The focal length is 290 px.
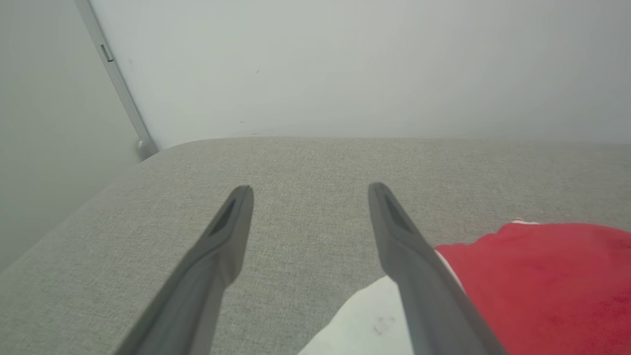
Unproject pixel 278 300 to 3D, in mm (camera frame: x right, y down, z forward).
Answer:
(-25, 81, 193)

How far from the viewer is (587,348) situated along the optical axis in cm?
13.0

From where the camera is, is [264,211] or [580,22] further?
[580,22]

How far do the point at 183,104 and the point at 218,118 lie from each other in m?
0.088

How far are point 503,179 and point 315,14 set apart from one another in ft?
1.333

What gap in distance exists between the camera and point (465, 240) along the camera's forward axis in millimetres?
212

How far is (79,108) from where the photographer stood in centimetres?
57.6

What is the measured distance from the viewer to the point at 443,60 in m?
0.484

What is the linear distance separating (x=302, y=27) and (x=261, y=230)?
1.347ft

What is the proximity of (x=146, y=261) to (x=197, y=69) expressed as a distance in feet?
1.603

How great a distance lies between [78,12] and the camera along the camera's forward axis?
0.552 m

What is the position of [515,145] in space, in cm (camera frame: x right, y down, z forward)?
(23.4, -3.7, 33.0)

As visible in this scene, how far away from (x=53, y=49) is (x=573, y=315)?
2.569 ft

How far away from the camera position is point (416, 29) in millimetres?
469

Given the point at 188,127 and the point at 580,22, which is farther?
the point at 188,127

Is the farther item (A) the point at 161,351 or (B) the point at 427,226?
(B) the point at 427,226

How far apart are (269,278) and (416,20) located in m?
0.459

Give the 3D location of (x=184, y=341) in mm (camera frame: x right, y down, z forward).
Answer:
(-28, 35, 62)

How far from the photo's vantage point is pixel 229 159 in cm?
37.4

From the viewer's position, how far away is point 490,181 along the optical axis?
270 mm

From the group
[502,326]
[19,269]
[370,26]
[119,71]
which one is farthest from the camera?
[119,71]

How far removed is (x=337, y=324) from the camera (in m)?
0.175

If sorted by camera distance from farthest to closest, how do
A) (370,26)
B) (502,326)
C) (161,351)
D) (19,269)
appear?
(370,26), (19,269), (502,326), (161,351)
